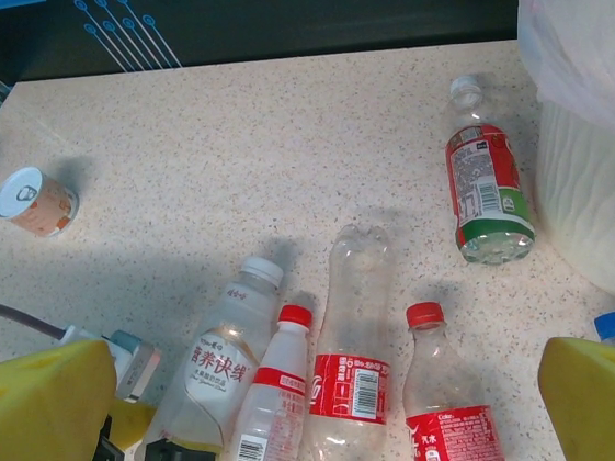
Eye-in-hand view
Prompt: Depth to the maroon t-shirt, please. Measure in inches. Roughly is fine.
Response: Not in frame

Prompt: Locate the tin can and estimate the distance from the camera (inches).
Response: (35, 201), 21 in

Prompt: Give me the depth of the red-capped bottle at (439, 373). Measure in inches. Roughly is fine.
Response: About 13 in

